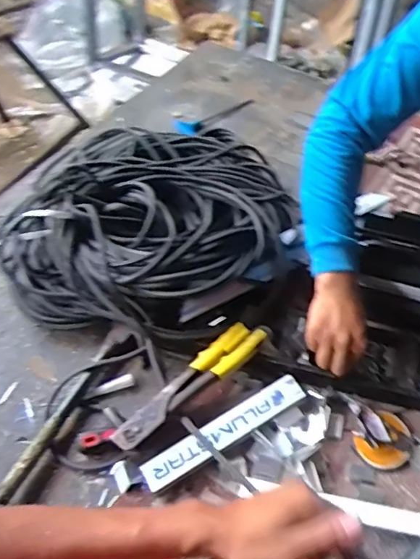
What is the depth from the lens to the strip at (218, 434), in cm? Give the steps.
Edges: (144, 483), (300, 386)
Real span parallel to the image plane ~ 25.8 cm
Span in the image = sqrt((300 - 144)**2 + (483 - 386)**2) = 184 px
Focal length ~ 520 px
Depth = focal length * real span / span in the image = 520 * 25.8 / 184 = 72.9 cm
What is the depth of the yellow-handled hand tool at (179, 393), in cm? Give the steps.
Edges: (116, 445), (260, 327)
Real span parallel to the image plane ~ 26.8 cm
Span in the image = sqrt((260 - 116)**2 + (445 - 327)**2) = 186 px
Depth = focal length * real span / span in the image = 520 * 26.8 / 186 = 74.9 cm
